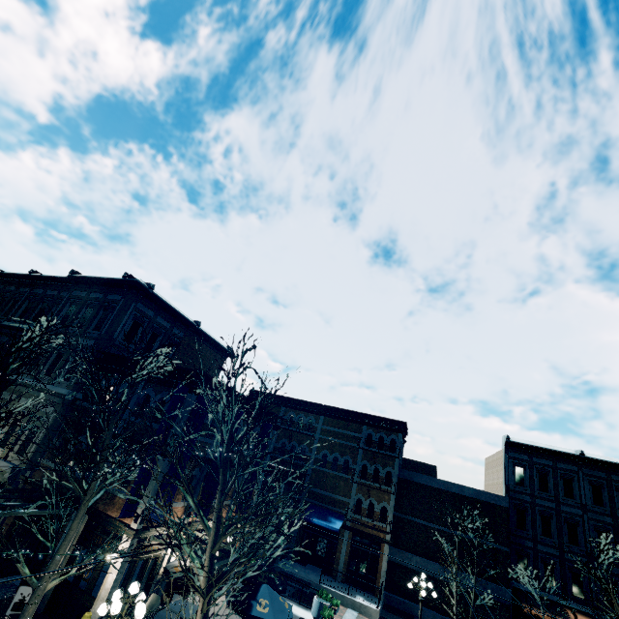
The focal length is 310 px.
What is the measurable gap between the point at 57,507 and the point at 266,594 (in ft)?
35.9

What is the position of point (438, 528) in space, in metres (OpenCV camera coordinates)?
(10.03, 17.02, 24.05)

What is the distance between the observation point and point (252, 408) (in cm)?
1944

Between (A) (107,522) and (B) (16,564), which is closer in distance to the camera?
(B) (16,564)

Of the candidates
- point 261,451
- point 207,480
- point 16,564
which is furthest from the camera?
point 261,451

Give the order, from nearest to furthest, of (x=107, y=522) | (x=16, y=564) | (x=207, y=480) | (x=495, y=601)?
(x=16, y=564), (x=107, y=522), (x=207, y=480), (x=495, y=601)

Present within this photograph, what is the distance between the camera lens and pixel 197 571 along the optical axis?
7.26m

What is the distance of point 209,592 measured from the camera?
23.0 feet

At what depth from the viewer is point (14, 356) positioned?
490 inches

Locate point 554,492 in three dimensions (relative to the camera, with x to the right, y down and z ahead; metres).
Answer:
(19.05, 14.24, 24.05)

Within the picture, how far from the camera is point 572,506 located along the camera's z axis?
2338 centimetres

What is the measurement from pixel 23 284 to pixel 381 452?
30630 millimetres

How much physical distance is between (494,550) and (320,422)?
1564cm

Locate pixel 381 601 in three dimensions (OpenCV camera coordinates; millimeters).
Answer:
(4915, 19889, 21109)

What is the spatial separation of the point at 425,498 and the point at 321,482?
8.57m

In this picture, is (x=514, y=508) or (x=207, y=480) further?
(x=514, y=508)

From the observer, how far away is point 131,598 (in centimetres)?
754

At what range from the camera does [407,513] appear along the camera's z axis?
83.0ft

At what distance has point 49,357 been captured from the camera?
17.9 m

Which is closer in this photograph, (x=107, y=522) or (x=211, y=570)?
(x=211, y=570)

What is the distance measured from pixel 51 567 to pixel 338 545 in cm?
2028

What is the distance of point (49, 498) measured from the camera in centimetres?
1369

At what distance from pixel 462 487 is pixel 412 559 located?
6.61 meters
